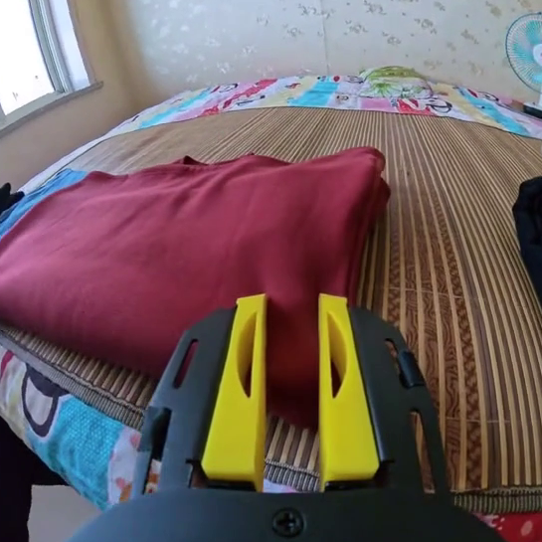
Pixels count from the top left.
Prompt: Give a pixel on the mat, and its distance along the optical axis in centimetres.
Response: 456,259, 23.1 cm

